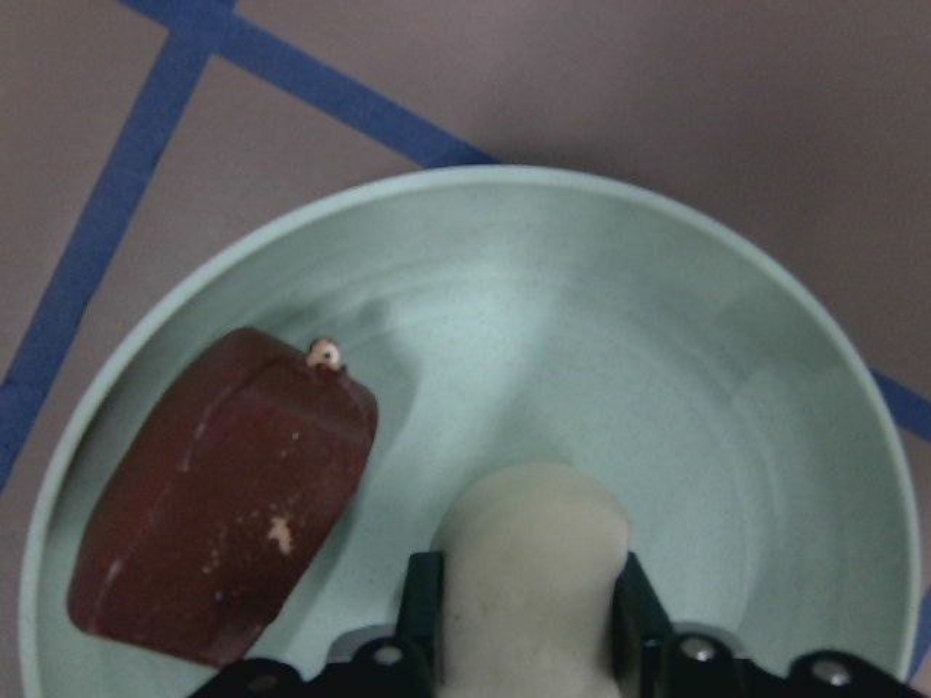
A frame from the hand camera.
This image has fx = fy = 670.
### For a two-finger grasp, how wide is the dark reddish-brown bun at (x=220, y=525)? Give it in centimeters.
It's about 4.0 cm across.

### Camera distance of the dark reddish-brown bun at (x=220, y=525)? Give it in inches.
Roughly 4.6 in.

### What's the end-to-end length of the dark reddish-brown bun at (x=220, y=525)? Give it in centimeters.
around 5.7 cm

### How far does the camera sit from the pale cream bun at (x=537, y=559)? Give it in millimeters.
Close to 136 mm.

